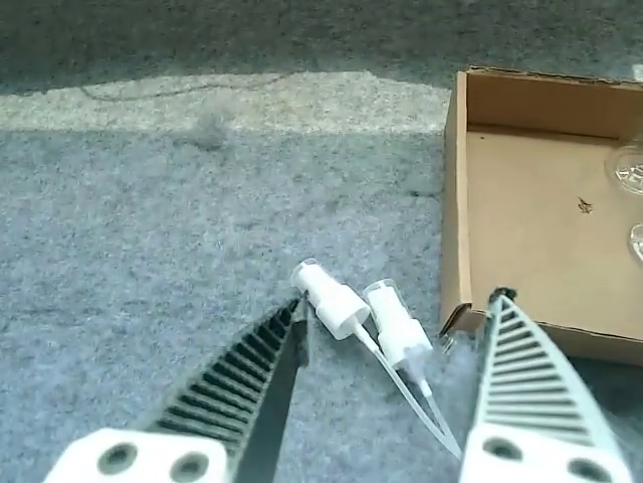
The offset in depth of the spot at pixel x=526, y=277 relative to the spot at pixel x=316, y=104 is -71 millimeters.
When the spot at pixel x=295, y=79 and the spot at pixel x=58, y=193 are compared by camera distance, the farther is the spot at pixel x=295, y=79.
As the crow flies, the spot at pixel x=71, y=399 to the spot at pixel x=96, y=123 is 184 millimeters.
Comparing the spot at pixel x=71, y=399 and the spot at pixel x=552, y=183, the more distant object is the spot at pixel x=552, y=183.
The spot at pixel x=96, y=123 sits 311 millimeters from the camera.
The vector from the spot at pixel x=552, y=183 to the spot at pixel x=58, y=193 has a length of 302 millimeters.
